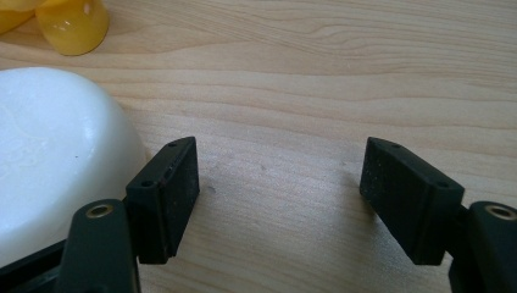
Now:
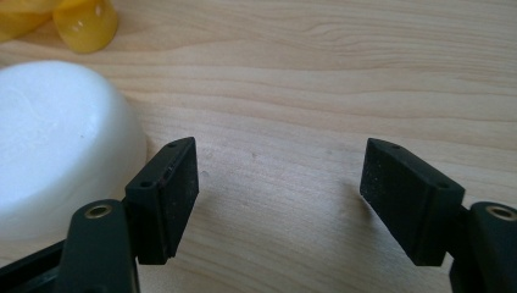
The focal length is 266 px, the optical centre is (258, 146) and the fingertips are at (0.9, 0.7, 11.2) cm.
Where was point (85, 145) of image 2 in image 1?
[80, 167]
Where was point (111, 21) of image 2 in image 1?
[101, 20]
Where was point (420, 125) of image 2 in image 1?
[434, 133]
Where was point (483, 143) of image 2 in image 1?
[500, 152]
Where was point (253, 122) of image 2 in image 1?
[259, 132]
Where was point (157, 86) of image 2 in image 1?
[155, 92]
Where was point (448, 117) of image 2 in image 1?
[462, 125]
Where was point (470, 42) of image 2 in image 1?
[478, 46]
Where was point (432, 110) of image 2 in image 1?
[446, 118]
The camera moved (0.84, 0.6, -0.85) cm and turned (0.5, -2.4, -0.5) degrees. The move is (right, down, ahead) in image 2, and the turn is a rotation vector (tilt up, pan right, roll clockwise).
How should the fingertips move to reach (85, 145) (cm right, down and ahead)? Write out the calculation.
Same point in image 1: (80, 167)
Lens distortion: small
With the camera's turn undone = (80, 167) rotated by (-0.5, 2.4, 0.5) degrees = (95, 167)
Parallax in y = 167 - 145 = 22 px
Pixels from centre = 167 - 146 = 21 px
Depth = (focal length * move down - pixels from centre * move ahead) / parallax = (266 * 0.6 - 21 * (-0.85)) / 22 = (159.6 - (-17.85)) / 22 = 177.45 / 22 = 8.1 cm
Right of the camera = (x - centre x) * depth / focal length = (85 - 258) * 8.1 / 266 = -5.3 cm
Down from the camera = (y - centre y) * depth / focal length = (145 - 146) * 8.1 / 266 = 0.0 cm
From the fingertips = (right, down, depth) - fingertips = (-5.3, 0.0, 8.1) - (0.9, 0.7, 11.2) = (-6.2, -0.7, -3.1) cm
If I closed now, would that point be between the fingertips? no
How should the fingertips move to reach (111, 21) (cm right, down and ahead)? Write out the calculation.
Same point in image 1: (101, 20)
Lens distortion: small
With the camera's turn undone = (101, 20) rotated by (-0.5, 2.4, 0.5) degrees = (117, 24)
Parallax in x = 117 - 111 = 6 px, too small to triangulate
Depth by eye ~ 15.8 cm
Right of the camera = (x - centre x) * depth / focal length = (111 - 258) * 15.8 / 266 = -8.7 cm
Down from the camera = (y - centre y) * depth / focal length = (21 - 146) * 15.8 / 266 = -7.4 cm
From the fingertips = (right, down, depth) - fingertips = (-8.7, -7.4, 15.8) - (0.9, 0.7, 11.2) = (-9.6, -8.1, 4.6) cm
If I closed now, would that point be between the fingertips? no
